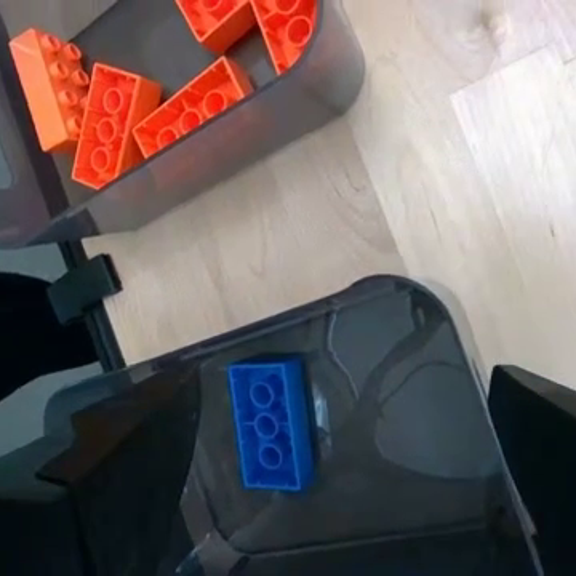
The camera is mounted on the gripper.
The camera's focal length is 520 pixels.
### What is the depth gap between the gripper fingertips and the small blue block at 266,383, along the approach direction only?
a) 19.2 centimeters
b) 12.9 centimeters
b) 12.9 centimeters

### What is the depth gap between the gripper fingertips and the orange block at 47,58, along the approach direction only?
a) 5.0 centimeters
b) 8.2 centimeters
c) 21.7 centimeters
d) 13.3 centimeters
c) 21.7 centimeters

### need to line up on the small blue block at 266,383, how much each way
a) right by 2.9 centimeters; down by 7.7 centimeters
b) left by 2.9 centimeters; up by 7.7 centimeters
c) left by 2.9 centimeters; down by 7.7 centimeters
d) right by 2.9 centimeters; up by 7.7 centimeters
c) left by 2.9 centimeters; down by 7.7 centimeters

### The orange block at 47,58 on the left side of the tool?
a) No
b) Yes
b) Yes

